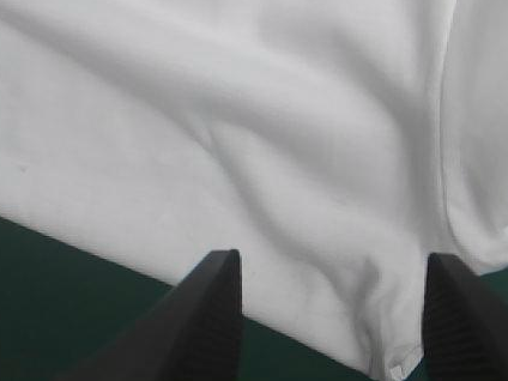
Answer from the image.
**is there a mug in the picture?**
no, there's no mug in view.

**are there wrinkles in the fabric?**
yes, there are

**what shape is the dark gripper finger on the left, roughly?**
a tapered wedge

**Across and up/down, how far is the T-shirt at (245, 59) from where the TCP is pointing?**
3.5 cm left, then 1.8 cm up

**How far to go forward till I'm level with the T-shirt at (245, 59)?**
13.5 cm

